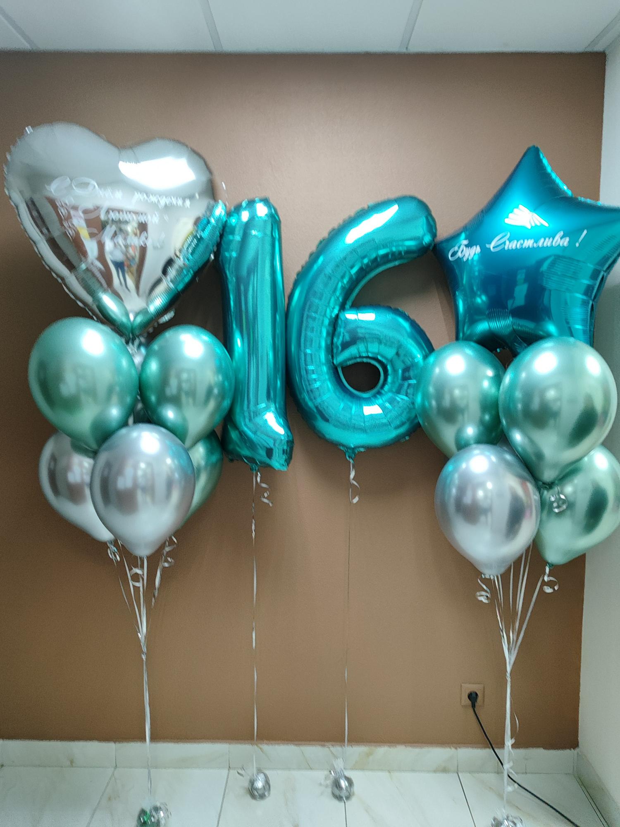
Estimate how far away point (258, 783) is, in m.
1.835
